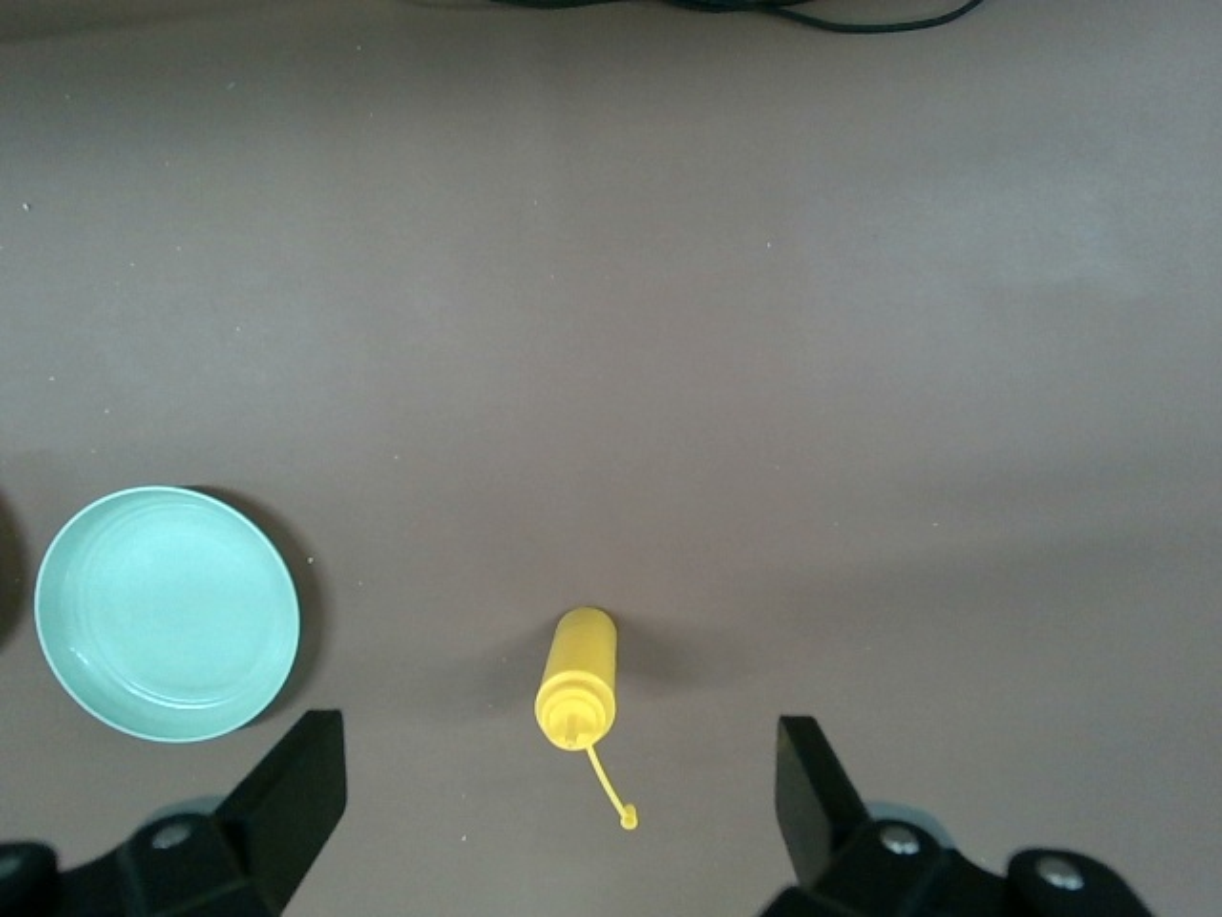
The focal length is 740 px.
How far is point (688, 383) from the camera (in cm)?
55.2
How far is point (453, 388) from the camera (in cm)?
55.3
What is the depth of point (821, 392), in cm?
55.2
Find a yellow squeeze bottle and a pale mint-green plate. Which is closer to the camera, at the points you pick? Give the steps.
Yellow squeeze bottle: pixel (575, 679), depth ≈ 43.9 cm
Pale mint-green plate: pixel (168, 612), depth ≈ 57.1 cm
Comparison: 43.9 < 57.1
Answer: yellow squeeze bottle
